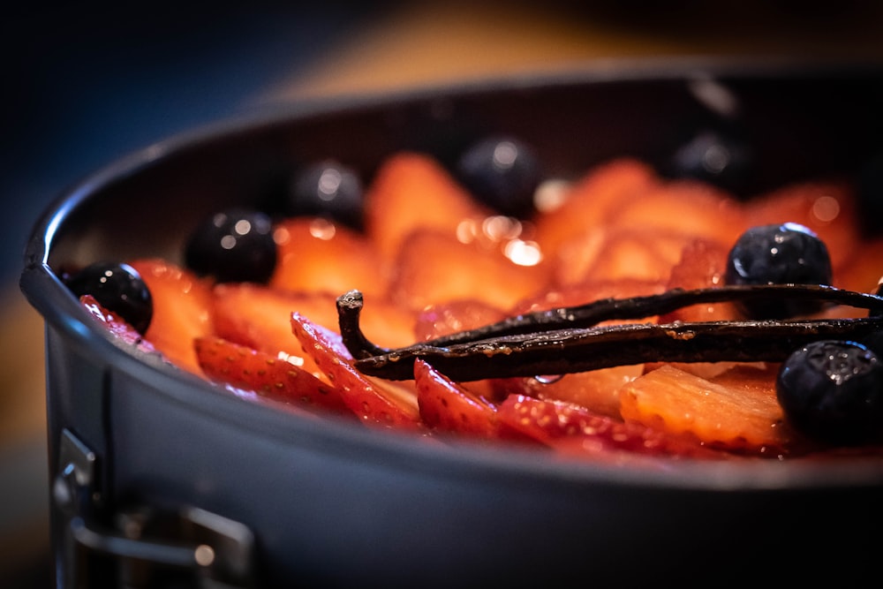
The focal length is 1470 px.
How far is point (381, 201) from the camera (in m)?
0.301
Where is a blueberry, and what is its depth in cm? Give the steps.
Location: (779, 266)
Edge pixels: (726, 270), (830, 261)
Size in the image = √((830 - 726)² + (270 - 261)²) = 104 px
Actual size ≈ 1.7 cm
Depth = focal length × actual size / size in the image = 1470 × 1.7 / 104 = 24.0 cm
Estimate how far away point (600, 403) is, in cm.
21.1
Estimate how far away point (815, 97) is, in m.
0.313
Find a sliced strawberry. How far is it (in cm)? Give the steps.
Location: (587, 430)
Edge pixels: (497, 411), (707, 455)
Size in the image = √((707 - 497)² + (455 - 411)²) = 215 px
Actual size ≈ 2.7 cm
Depth = focal length × actual size / size in the image = 1470 × 2.7 / 215 = 18.5 cm
